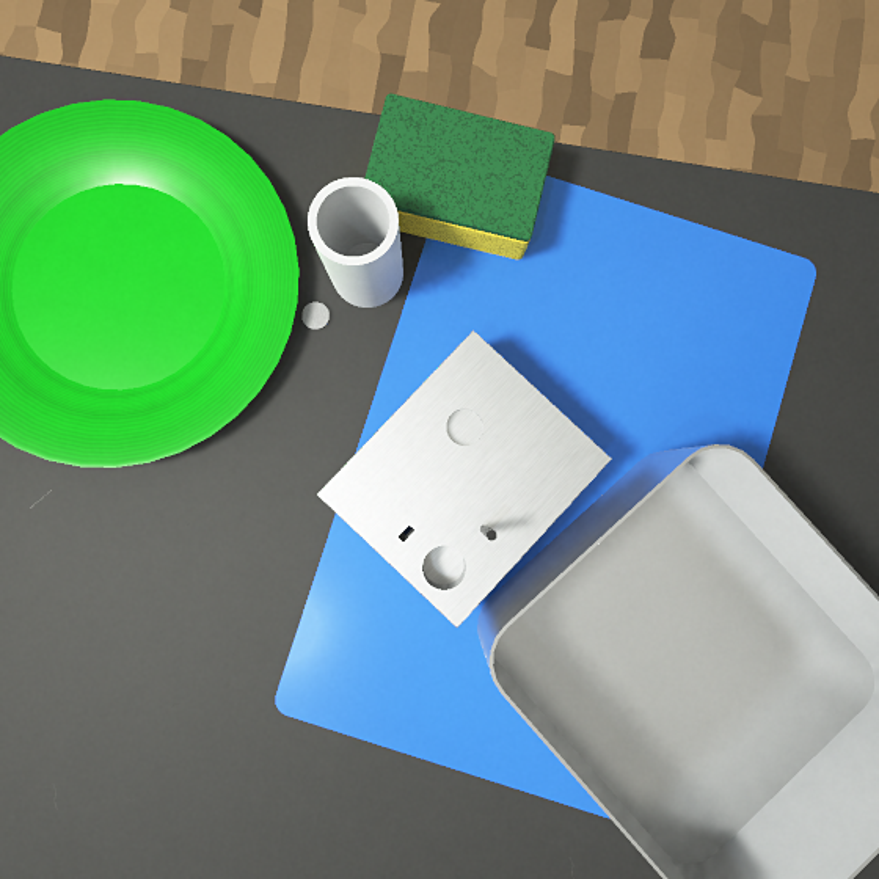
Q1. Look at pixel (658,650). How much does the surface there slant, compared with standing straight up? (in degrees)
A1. 90

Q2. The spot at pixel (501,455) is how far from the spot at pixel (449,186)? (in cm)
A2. 17.9

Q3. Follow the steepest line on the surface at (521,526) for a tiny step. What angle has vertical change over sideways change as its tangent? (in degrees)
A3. 0

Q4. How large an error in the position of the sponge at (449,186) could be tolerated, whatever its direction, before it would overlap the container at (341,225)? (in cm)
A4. 0.8

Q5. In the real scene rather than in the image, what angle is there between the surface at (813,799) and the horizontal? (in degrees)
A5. 90

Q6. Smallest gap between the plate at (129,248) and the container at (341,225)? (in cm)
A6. 2.0

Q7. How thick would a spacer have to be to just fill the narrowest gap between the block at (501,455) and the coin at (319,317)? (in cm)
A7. 8.3

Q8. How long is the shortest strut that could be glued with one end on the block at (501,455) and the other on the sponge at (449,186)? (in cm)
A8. 6.9

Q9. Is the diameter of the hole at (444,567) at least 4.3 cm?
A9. No

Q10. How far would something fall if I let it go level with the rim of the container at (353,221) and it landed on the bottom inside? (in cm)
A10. 8.2

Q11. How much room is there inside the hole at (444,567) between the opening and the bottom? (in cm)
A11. 1.8

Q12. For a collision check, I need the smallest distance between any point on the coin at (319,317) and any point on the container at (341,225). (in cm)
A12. 1.3

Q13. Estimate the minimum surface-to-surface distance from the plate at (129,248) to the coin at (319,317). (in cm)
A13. 1.4

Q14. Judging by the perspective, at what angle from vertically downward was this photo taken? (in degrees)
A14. 4

